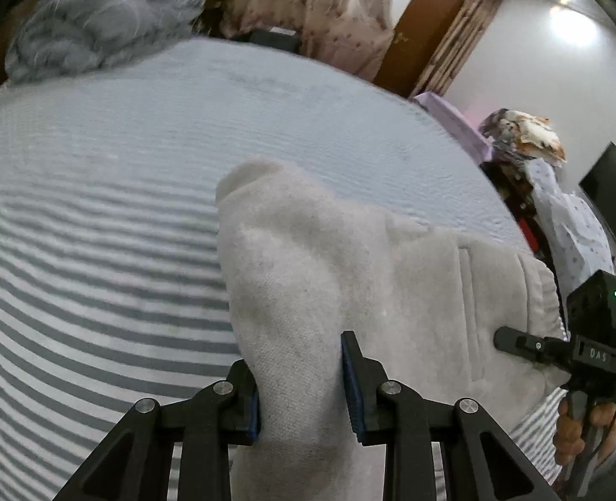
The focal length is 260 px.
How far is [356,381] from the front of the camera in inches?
3.14

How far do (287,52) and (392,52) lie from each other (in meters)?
1.301

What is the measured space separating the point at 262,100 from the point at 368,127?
0.257 meters

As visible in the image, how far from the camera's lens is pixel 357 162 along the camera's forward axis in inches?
16.37

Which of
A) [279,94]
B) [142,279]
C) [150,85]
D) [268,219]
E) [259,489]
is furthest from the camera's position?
[279,94]

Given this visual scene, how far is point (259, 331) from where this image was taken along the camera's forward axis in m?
0.093

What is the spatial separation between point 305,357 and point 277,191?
9.3 centimetres

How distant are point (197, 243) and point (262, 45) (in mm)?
2857

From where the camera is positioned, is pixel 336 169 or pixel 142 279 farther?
pixel 336 169

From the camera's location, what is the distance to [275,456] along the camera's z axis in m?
0.069

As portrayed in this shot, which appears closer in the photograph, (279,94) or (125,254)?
(125,254)

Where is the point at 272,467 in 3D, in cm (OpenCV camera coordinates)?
(-1.2, 7.5, 6.8)

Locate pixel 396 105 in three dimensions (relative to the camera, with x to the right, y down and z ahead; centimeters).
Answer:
(36.2, -59.9, 91.5)

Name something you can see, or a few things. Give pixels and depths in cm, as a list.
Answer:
- pants (326, 254): 13.0 cm
- striped bedsheet (92, 245): 16.8 cm

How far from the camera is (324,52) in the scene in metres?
2.426

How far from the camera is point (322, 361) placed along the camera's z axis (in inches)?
3.62

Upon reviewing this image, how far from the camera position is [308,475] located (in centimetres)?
6.9

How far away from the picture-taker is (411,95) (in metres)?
2.859
